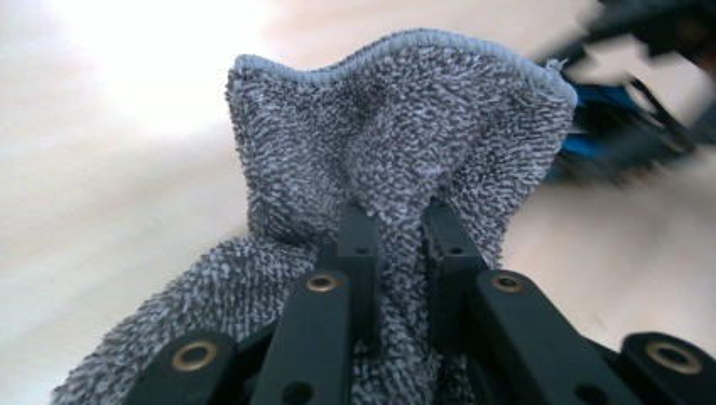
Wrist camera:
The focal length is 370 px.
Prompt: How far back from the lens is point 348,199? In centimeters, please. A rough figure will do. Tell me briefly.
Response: 10 cm.

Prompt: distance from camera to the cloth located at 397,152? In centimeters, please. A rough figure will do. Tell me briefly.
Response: It's roughly 9 cm from the lens.

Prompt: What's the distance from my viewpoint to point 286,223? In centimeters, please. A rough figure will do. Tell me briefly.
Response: Estimated at 11 cm.

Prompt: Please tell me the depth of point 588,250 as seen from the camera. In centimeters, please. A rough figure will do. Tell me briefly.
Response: 20 cm.

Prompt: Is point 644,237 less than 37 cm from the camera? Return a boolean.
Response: true

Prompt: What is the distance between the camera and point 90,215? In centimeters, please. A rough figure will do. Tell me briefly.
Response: The camera is 15 cm from point 90,215.

